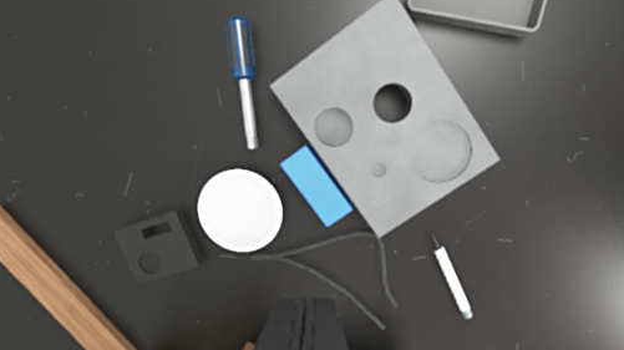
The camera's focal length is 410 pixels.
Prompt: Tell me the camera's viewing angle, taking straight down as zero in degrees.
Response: 12°

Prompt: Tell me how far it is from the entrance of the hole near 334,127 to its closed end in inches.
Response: 0.3 in

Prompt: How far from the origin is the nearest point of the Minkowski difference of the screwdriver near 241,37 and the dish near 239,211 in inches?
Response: 0.8 in

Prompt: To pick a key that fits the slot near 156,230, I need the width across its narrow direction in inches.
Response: 0.4 in

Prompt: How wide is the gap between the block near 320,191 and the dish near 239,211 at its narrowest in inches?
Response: 0.9 in

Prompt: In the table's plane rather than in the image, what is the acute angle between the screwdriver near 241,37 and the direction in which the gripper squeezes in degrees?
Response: 86°

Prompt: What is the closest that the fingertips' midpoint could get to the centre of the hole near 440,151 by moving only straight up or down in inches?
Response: 3.2 in

